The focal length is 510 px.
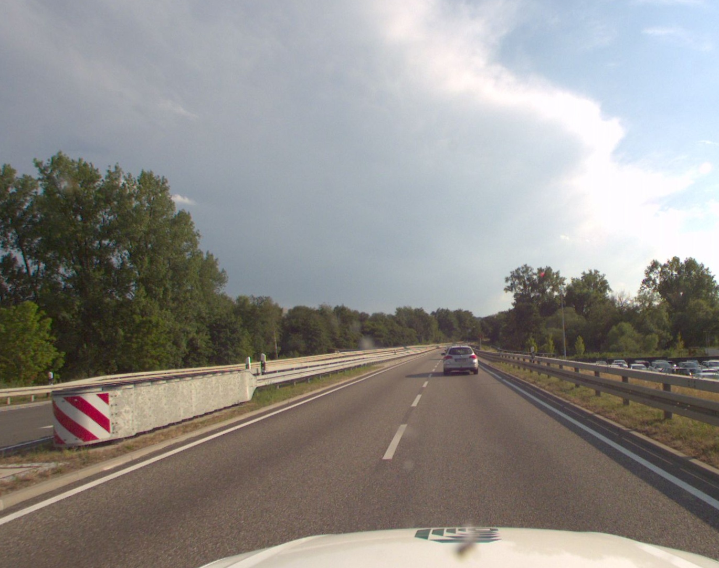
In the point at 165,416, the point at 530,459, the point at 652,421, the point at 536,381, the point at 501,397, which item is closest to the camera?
the point at 530,459

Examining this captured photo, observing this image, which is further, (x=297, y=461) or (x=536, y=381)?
(x=536, y=381)

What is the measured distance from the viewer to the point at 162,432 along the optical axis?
10045 mm

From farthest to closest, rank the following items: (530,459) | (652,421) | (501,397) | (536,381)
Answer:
(536,381) > (501,397) > (652,421) > (530,459)

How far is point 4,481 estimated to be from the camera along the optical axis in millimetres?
6239

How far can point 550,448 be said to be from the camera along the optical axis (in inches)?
273

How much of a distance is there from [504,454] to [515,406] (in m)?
6.31

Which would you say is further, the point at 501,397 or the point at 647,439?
the point at 501,397

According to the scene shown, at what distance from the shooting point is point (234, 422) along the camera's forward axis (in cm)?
1086

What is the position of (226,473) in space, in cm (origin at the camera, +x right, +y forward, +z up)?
(-156, 647, -232)

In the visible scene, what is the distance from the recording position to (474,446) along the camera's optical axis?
7340 mm

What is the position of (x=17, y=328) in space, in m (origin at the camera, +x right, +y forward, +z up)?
(-24.55, 42.89, -3.54)

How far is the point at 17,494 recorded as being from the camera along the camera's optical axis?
5.72 m

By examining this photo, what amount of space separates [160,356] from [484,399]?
166ft

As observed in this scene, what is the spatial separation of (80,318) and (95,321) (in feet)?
7.31

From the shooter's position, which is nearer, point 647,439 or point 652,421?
point 647,439

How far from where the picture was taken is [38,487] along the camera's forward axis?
5902 millimetres

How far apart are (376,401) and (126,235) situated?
80.8 meters

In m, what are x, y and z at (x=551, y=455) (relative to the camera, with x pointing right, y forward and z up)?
(2.65, 6.42, -2.30)

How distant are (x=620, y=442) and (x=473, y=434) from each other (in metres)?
2.42

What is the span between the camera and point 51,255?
85879 millimetres

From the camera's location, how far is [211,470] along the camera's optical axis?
6764 mm

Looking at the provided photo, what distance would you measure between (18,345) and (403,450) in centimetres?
4572
